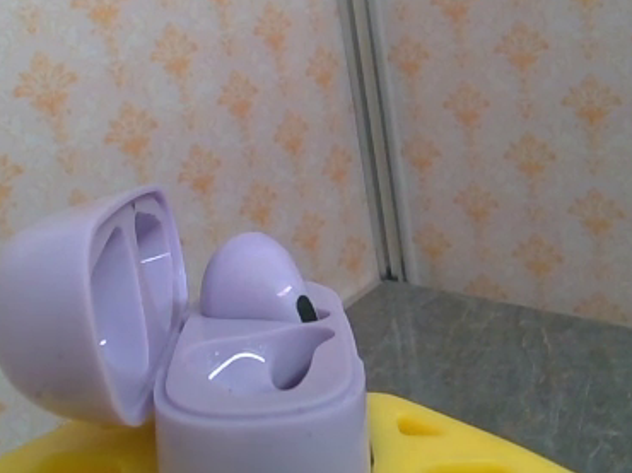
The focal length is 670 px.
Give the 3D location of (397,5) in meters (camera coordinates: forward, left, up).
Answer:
(0.800, -0.098, 0.279)

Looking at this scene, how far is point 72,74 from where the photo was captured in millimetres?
567

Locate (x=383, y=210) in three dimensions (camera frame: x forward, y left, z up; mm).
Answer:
(907, -89, 35)

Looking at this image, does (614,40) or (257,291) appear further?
(614,40)

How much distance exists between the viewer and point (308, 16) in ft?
2.568

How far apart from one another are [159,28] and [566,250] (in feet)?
1.680

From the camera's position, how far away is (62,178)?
0.573 meters

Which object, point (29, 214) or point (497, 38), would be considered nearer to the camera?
point (29, 214)

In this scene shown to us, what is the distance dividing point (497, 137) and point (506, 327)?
216 mm

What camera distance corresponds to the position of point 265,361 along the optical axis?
70 millimetres

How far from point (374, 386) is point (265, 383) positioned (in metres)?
0.628

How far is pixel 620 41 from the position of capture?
2.179ft

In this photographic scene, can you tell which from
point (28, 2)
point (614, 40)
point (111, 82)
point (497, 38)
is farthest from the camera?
point (497, 38)

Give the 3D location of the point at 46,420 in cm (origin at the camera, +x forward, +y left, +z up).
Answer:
(59.0, 23.8, -16.3)

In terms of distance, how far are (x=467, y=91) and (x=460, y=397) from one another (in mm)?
351

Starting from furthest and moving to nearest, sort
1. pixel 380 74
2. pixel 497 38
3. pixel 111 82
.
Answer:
1. pixel 380 74
2. pixel 497 38
3. pixel 111 82

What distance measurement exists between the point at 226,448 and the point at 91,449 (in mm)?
22

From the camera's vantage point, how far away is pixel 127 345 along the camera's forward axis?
6.7 centimetres

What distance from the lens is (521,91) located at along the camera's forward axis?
749 millimetres

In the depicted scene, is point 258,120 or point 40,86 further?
point 258,120

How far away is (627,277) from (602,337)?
0.094 m

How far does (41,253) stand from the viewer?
0.193 feet

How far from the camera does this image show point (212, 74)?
2.247ft
